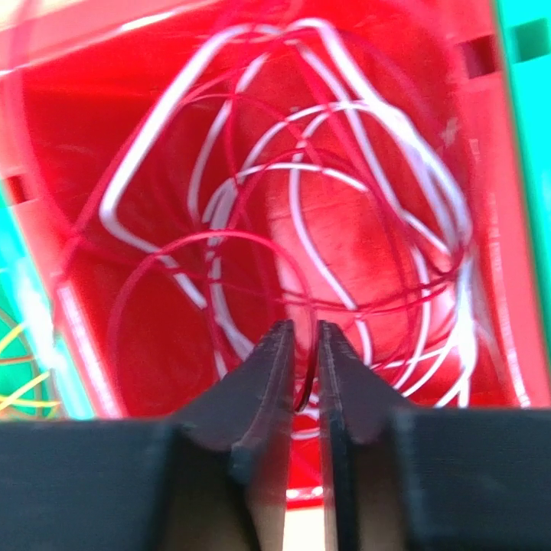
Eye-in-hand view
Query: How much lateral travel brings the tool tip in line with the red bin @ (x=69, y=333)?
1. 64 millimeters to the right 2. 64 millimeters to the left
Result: 2
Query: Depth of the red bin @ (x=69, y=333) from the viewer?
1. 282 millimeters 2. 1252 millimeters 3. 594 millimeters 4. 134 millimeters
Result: 4
